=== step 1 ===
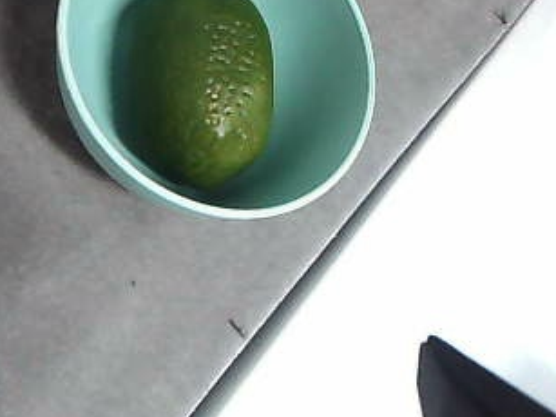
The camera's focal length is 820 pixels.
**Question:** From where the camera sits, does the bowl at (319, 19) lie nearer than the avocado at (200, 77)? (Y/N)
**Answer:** N

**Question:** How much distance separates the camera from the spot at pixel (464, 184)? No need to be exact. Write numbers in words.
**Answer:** thirty-nine centimetres

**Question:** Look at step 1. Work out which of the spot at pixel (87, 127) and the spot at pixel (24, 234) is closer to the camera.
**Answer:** the spot at pixel (87, 127)

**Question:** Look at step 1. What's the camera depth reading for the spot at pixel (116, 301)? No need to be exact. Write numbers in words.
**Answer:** thirty centimetres

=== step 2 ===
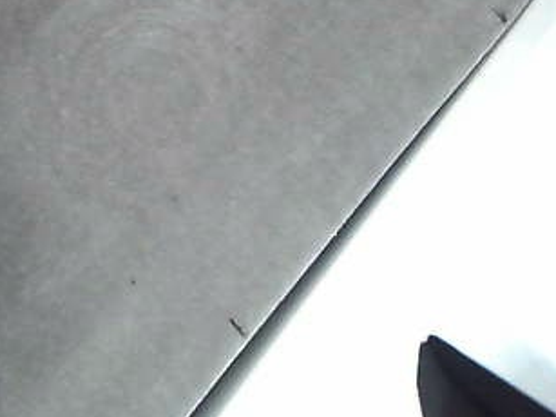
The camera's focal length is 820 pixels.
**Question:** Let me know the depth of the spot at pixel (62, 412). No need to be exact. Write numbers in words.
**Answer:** twenty-eight centimetres

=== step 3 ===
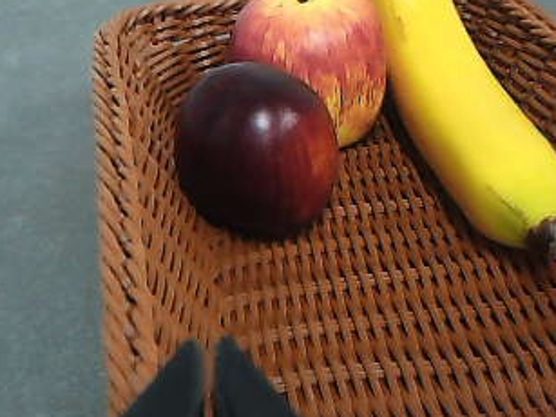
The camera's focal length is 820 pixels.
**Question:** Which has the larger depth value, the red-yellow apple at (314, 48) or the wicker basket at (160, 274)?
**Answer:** the red-yellow apple

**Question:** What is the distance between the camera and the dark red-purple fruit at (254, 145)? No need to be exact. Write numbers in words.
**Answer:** thirty centimetres

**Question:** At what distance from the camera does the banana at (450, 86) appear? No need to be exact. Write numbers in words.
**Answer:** thirty-four centimetres

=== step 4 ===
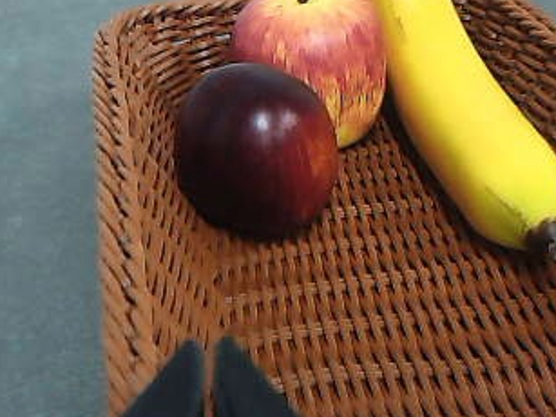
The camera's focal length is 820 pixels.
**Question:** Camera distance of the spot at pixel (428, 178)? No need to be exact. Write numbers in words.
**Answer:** thirty-six centimetres

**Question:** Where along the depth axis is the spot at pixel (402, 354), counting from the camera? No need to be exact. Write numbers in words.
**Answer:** twenty-eight centimetres

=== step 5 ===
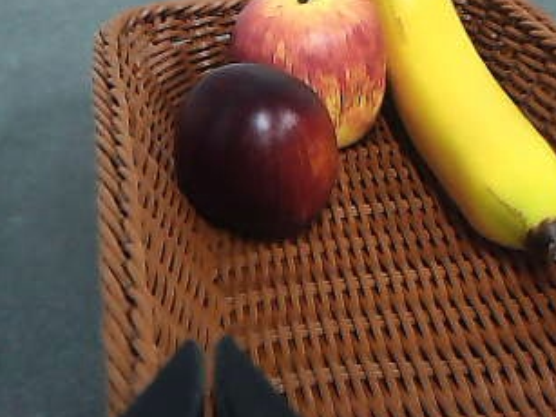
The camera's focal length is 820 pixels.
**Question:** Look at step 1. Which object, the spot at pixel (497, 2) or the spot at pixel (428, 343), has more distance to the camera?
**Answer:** the spot at pixel (497, 2)

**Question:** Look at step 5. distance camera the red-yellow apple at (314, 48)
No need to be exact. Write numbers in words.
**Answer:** thirty-four centimetres

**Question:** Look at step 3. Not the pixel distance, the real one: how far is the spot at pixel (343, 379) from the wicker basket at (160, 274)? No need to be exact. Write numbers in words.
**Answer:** seven centimetres

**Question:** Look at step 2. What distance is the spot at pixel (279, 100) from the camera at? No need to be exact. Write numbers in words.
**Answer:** thirty-five centimetres

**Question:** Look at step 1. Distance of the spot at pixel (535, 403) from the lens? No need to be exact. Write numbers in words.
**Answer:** ten centimetres

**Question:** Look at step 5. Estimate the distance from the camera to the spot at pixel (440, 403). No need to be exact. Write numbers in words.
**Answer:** twenty-six centimetres

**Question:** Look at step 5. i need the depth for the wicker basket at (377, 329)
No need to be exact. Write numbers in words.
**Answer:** twenty-nine centimetres

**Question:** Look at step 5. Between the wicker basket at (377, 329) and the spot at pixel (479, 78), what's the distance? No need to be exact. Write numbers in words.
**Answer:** twelve centimetres

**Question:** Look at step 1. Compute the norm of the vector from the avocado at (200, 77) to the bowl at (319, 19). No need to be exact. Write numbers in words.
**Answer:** seven centimetres

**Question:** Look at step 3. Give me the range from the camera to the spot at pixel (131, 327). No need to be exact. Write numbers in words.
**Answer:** twenty-one centimetres

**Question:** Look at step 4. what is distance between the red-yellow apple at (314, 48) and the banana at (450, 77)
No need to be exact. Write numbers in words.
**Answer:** six centimetres

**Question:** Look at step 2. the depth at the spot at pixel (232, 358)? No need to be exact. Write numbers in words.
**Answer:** thirty-two centimetres

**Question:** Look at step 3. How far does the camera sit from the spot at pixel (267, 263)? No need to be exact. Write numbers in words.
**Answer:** thirty-two centimetres

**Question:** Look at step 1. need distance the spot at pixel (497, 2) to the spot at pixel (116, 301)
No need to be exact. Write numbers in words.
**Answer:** twenty-five centimetres

